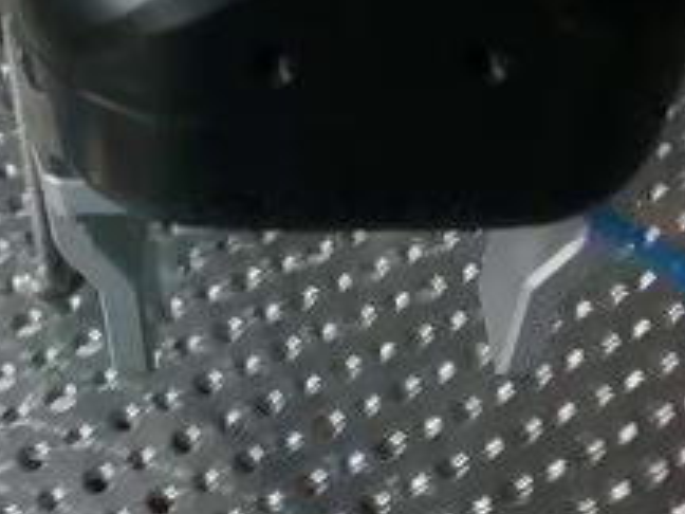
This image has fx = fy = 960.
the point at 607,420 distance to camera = 31.8 cm
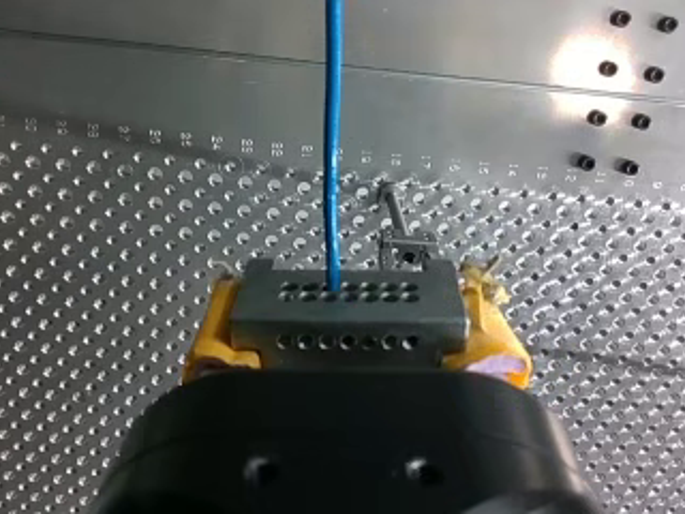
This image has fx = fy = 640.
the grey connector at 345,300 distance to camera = 12.2 cm
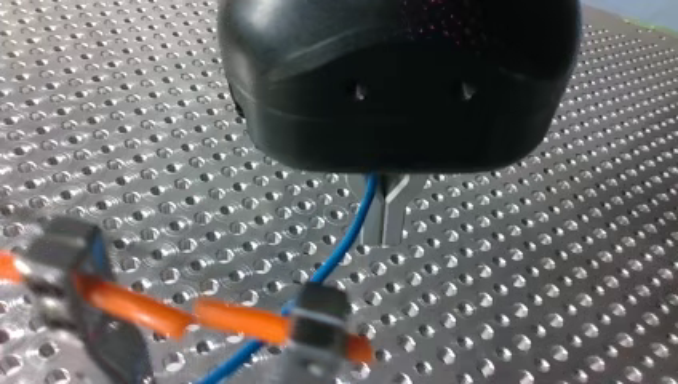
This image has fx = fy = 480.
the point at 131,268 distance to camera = 24.3 cm
